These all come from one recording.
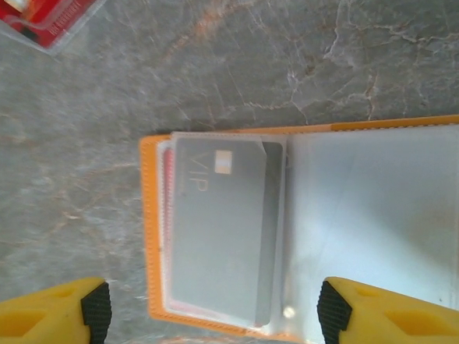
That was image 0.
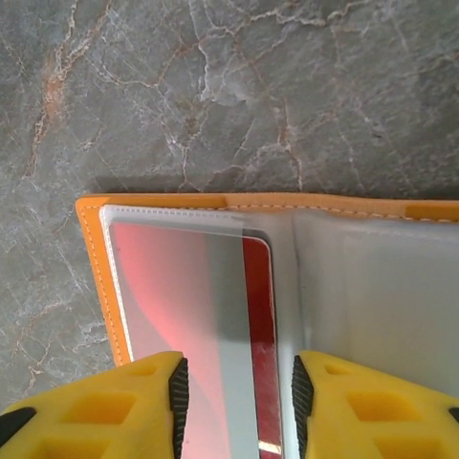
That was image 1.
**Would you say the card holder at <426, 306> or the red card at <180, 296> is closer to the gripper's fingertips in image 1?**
the red card

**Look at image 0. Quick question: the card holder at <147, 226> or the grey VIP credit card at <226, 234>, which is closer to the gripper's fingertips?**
the grey VIP credit card

